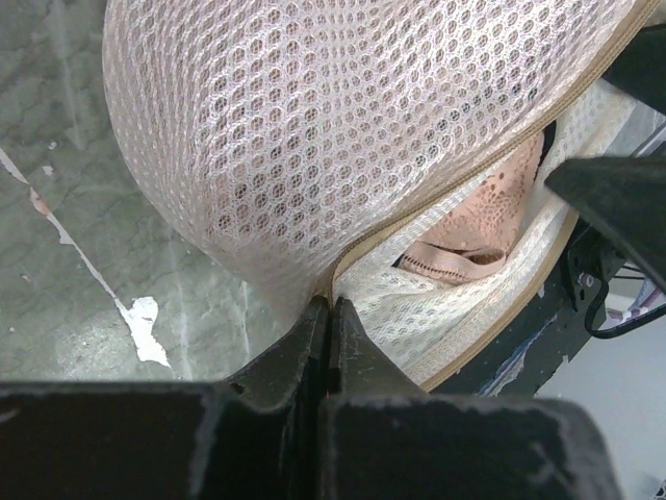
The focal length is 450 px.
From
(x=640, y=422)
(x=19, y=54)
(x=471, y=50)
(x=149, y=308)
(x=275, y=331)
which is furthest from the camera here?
(x=640, y=422)

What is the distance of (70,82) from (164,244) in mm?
67

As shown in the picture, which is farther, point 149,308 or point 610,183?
point 149,308

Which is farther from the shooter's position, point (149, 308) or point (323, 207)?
point (149, 308)

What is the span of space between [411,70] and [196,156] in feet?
0.20

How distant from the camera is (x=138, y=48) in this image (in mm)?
123

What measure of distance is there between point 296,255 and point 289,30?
2.31 inches

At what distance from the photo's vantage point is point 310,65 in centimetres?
11.6

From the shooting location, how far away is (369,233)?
0.13m

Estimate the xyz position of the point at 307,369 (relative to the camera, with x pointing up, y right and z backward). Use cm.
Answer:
(-2.3, -0.5, -8.6)

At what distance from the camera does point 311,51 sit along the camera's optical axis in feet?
0.38

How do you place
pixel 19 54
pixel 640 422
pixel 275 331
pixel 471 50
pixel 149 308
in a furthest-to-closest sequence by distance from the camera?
pixel 640 422, pixel 275 331, pixel 149 308, pixel 19 54, pixel 471 50

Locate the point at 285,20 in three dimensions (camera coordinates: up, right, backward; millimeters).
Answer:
(59, -12, -115)

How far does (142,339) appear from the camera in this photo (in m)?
0.19

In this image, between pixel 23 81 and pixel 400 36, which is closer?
pixel 400 36

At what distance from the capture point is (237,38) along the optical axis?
0.12 meters

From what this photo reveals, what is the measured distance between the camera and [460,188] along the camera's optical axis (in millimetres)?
125

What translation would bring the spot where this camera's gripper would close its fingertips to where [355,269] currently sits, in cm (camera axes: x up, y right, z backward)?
(1.3, 0.6, 1.5)

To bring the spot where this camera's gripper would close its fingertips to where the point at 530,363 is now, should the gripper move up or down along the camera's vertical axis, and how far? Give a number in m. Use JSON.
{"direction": "down", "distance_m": 0.072}

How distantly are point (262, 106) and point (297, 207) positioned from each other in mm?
27

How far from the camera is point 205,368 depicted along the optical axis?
209mm

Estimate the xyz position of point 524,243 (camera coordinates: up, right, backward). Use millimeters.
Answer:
(3, 80, -182)

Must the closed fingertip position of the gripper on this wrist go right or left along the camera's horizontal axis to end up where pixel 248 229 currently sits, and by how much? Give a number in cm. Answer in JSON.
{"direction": "left", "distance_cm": 2.4}

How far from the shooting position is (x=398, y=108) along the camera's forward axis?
0.391 feet

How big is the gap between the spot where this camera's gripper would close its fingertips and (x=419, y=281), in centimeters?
3.0

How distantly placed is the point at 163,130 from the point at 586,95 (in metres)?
0.16

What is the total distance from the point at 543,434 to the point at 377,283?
0.366 ft
